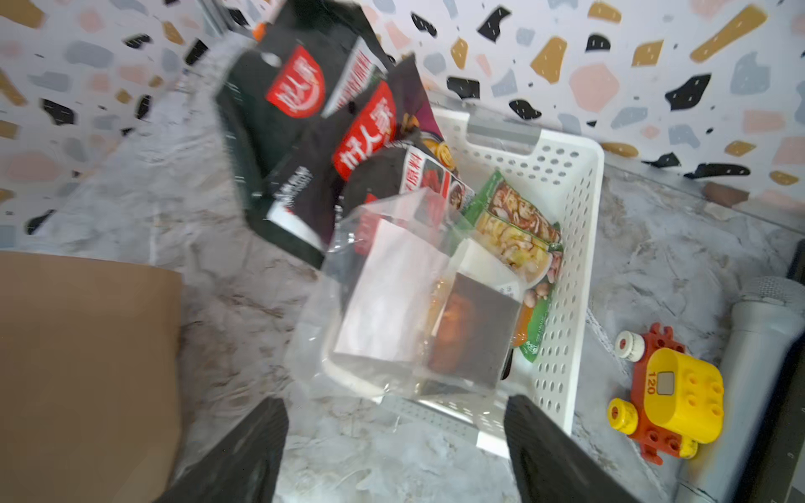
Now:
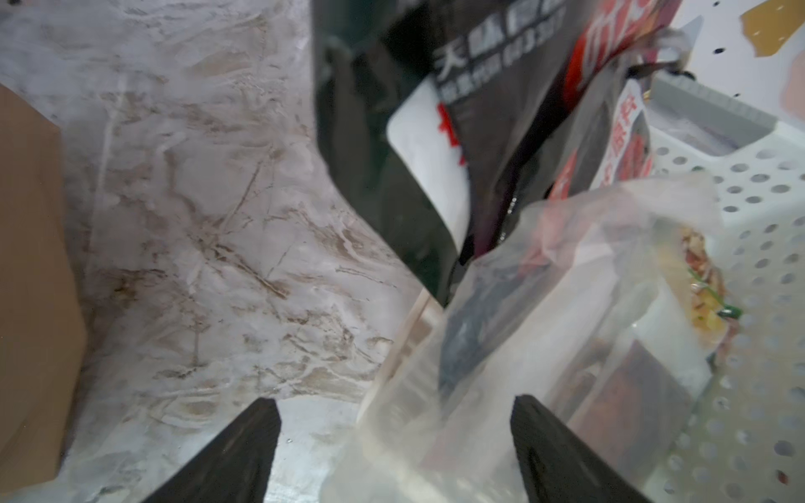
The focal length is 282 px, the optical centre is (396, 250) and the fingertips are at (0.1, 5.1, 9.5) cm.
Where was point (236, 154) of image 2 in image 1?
[236, 234]
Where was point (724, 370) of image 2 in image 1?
[557, 285]
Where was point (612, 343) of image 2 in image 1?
[444, 278]
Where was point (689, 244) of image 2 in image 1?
[519, 213]
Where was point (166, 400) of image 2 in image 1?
[216, 402]
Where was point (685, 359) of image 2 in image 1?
[499, 278]
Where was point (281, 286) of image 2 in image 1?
[278, 310]
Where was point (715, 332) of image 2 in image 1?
[544, 262]
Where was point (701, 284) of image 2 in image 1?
[531, 236]
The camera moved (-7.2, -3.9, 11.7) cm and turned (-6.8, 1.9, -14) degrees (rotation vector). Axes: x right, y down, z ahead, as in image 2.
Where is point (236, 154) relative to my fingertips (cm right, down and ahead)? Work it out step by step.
In image 1: (236, 234)
Lens distortion: small
Corrected for the turn = (236, 234) rotated by (6.8, -1.9, 14) degrees = (233, 158)
Shift in y = 158 - 154 = 4 px, too small to triangulate
Depth by eye ≈ 26.8 cm
Right of the camera ≈ -15.3 cm
Down from the camera ≈ -8.5 cm
From the fingertips = (right, down, depth) - fingertips = (-15.3, -8.5, 26.8) - (0.1, 5.1, 9.5) = (-15.4, -13.6, 17.3) cm
If I closed now, would that point be between the fingertips? no
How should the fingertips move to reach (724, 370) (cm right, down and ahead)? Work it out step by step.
In image 1: (557, 285)
Lens distortion: small
Corrected for the turn = (557, 285) rotated by (6.8, -1.9, 14) degrees = (534, 287)
Shift in x = 534 - 724 = -190 px
Pixels from centre = 534 - 396 = 138 px
Depth = (focal length · move right - pixels from centre · move ahead) / shift = (282 · (-7.2) - 138 · 11.7) / (-190) = (-2030.4 - 1614.6) / (-190) = -3645 / (-190) = 19.2 cm
Right of the camera ≈ 22.4 cm
Down from the camera ≈ 7.7 cm
From the fingertips = (right, down, depth) - fingertips = (22.4, 7.7, 19.2) - (0.1, 5.1, 9.5) = (22.3, 2.6, 9.7) cm
If I closed now, would that point be between the fingertips? no
